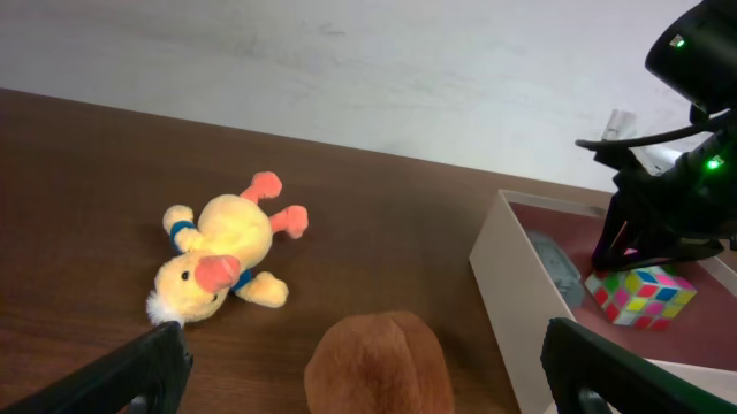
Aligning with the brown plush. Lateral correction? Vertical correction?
In the plane perpendicular to the gripper's axis, the tool must move to align with the brown plush by 0.1 in to the right and 3.3 in down.
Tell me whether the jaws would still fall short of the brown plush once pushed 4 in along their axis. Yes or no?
no
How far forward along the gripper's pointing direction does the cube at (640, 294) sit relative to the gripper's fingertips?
Ignoring sideways offset, the cube at (640, 294) is ahead of the fingertips along the tool axis by 8.0 in.
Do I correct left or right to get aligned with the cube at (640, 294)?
With respect to the fingers, the cube at (640, 294) is located on the right.
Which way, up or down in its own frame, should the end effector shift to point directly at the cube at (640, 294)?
For pointing at the cube at (640, 294), the required vertical shift in the tool frame is down.
